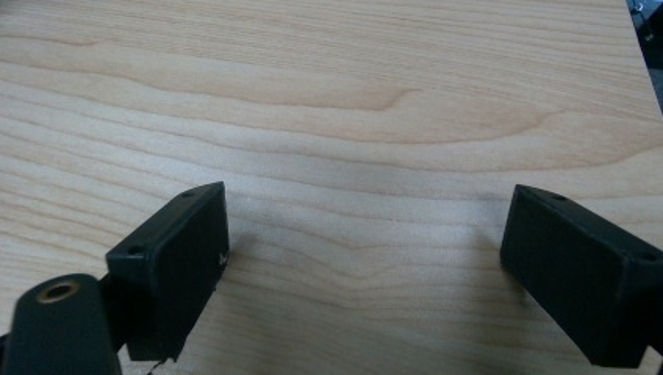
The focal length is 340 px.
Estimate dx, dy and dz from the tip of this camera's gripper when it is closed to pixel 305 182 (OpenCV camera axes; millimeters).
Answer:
(-17, -8, 1)

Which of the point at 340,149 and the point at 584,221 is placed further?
the point at 340,149

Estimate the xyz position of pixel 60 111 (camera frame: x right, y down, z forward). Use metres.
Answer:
(-0.103, -0.029, 0.128)

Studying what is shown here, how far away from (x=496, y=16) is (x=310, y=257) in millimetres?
134

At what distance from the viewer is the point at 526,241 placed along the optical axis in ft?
0.266

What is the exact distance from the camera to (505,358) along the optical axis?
9.0 cm

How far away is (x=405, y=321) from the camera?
9.4 cm

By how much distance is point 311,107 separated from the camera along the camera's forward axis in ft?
0.419

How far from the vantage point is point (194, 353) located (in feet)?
0.302

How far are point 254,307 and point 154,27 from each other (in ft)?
0.425

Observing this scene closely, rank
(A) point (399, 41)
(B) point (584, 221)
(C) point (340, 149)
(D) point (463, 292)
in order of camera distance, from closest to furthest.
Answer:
1. (B) point (584, 221)
2. (D) point (463, 292)
3. (C) point (340, 149)
4. (A) point (399, 41)

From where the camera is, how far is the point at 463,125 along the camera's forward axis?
4.84 inches

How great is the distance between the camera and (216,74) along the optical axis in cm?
13.6

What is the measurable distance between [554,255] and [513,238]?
0.045 ft

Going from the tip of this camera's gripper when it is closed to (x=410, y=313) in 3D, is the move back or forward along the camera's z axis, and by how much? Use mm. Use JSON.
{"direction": "back", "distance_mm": 17}

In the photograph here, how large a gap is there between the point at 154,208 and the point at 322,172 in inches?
2.22

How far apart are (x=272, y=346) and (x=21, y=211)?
0.094 m

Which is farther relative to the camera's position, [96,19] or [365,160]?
[96,19]

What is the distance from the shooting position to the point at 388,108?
127mm

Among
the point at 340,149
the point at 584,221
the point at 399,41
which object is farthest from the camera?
the point at 399,41

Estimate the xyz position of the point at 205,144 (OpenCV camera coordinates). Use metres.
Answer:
(-0.045, -0.015, 0.121)

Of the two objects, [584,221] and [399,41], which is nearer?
[584,221]

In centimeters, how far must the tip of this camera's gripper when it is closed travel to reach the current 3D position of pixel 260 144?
4.1

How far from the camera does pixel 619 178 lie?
113 millimetres

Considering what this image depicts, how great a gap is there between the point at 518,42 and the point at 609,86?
0.125ft

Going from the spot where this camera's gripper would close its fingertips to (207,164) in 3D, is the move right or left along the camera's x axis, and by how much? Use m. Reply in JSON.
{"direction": "left", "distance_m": 0.052}

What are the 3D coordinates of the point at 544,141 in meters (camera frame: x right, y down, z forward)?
(0.076, -0.016, 0.120)
